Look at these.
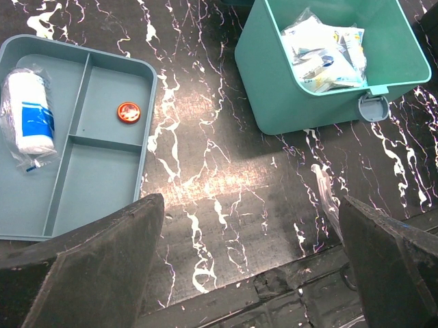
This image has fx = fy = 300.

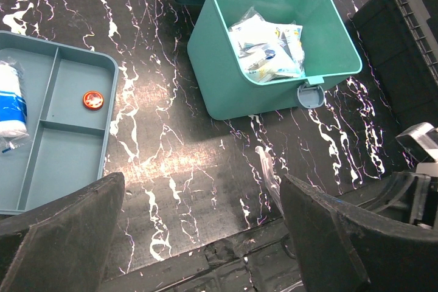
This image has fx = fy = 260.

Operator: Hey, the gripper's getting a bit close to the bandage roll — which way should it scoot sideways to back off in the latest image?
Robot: right
